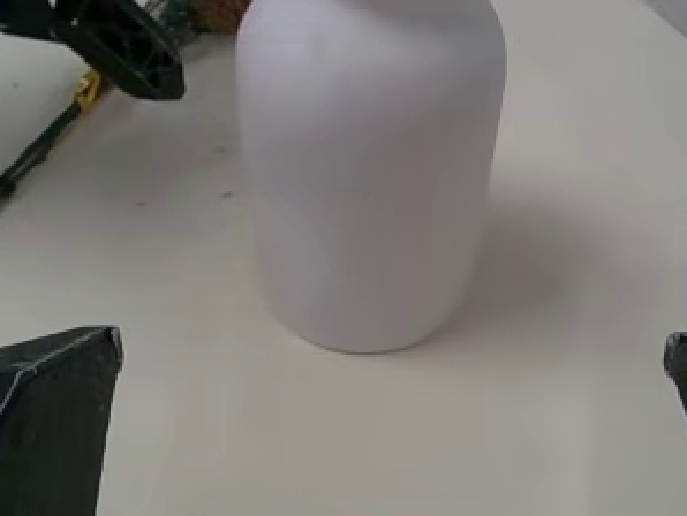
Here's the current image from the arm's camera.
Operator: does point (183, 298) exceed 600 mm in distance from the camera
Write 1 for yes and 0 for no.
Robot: 0
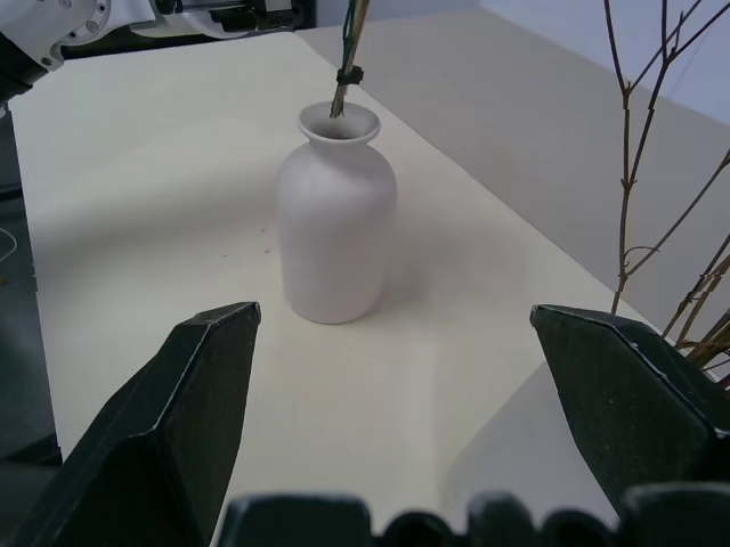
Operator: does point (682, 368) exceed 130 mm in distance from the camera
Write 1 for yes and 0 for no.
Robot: 0
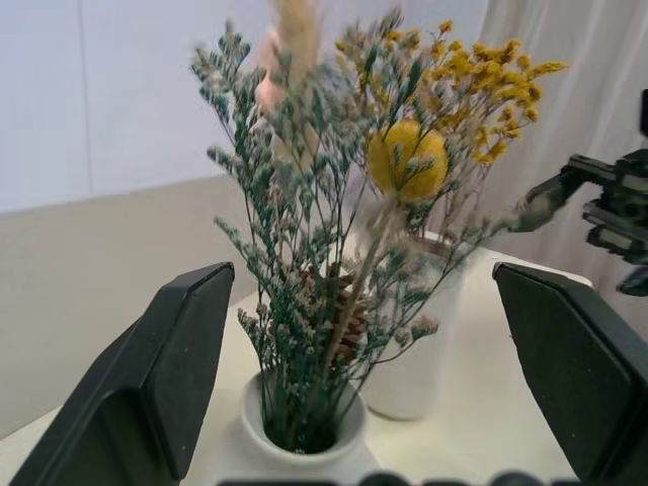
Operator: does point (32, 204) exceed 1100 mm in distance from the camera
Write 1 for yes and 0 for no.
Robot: 0
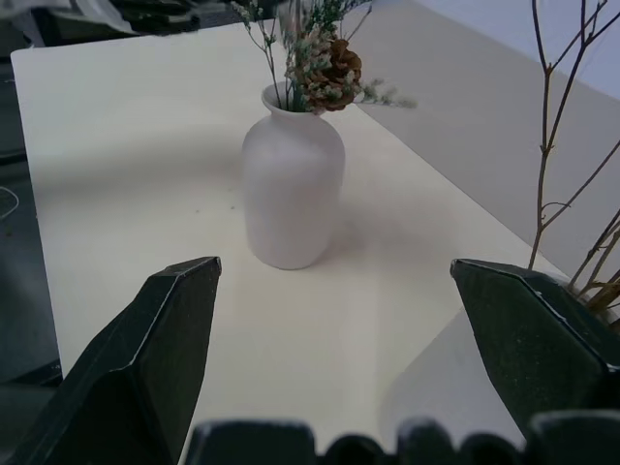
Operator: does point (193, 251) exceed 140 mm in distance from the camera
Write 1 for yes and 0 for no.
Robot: 1
